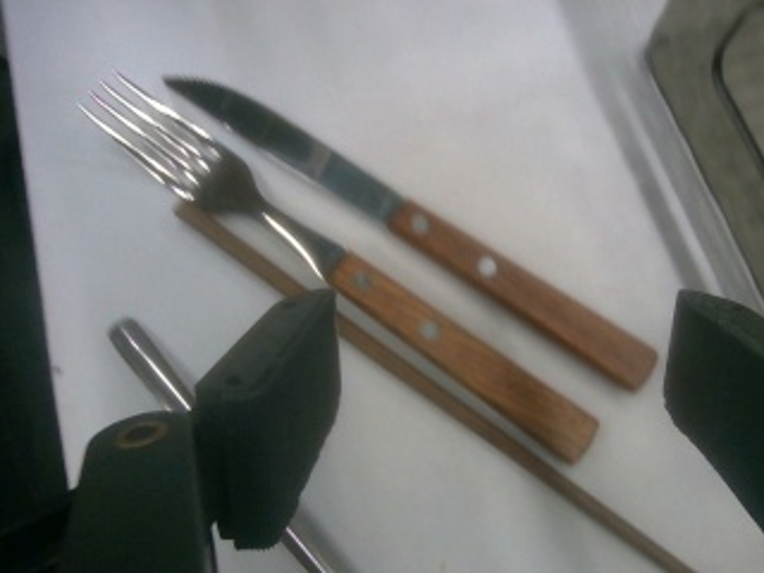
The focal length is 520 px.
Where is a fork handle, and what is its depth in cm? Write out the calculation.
Pixel: (555, 423)
Opposite edges: (339, 265), (588, 446)
Span in pixels = √((588 − 339)² + (446 − 265)²) = 308 px
Real span ≈ 9.7 cm
Depth = focal length × real span ÷ span in pixels = 520 × 9.7 ÷ 308 = 16.4 cm
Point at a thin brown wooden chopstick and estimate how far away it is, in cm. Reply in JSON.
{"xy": [189, 213], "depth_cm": 18.5}
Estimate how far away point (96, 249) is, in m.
0.183
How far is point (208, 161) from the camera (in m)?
0.190
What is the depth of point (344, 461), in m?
0.167
